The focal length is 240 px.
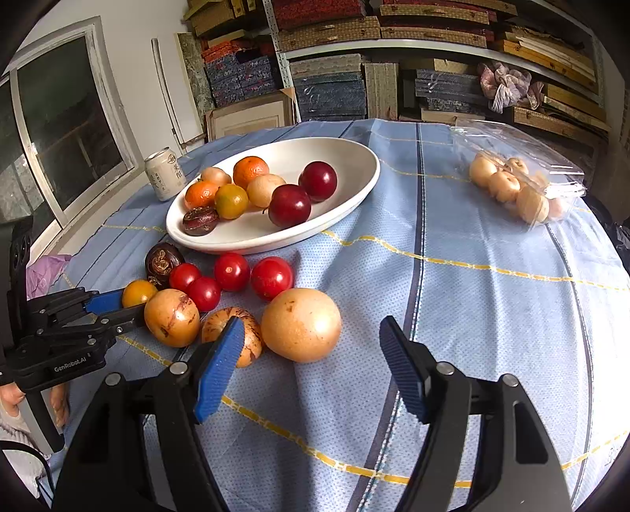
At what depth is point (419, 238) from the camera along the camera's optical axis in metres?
0.198

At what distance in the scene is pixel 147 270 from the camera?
187 mm

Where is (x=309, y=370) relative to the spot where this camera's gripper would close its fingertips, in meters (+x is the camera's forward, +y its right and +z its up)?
(0.004, -0.002, -0.030)

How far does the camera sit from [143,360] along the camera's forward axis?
0.498 ft

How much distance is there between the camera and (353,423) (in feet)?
0.350

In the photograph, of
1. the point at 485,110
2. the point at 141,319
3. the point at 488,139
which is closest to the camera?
the point at 141,319

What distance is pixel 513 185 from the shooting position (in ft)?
0.623

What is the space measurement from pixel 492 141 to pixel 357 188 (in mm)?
224

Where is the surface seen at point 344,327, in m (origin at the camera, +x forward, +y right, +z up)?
(0.150, 0.021, -0.044)

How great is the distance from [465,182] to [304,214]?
221 millimetres

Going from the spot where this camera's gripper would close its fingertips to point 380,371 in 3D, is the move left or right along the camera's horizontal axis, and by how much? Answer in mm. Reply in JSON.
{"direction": "right", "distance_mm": 40}

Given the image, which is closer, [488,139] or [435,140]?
[488,139]

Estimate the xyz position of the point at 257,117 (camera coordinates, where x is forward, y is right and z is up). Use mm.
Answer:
(1230, -319, 839)

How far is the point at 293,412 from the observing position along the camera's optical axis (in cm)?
11.6

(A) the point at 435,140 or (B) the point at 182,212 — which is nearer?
(B) the point at 182,212

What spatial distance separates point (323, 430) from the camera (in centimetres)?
10.5

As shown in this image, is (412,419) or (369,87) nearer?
(412,419)

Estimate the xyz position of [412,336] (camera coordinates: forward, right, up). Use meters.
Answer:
(0.138, 0.064, -0.049)

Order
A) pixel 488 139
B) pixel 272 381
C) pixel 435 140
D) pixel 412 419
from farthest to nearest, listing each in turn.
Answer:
1. pixel 435 140
2. pixel 488 139
3. pixel 272 381
4. pixel 412 419

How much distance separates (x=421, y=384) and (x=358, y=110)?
4.509 ft

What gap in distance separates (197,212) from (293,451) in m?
0.238

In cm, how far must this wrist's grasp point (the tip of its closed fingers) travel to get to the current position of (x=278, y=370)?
4.0

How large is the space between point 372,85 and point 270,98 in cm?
57.8

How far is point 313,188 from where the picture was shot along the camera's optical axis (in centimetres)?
23.2

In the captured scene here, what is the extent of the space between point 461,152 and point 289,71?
121.4cm

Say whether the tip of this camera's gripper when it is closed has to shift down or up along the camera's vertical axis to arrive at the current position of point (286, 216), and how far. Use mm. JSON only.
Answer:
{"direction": "up", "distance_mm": 73}

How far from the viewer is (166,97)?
1.061m
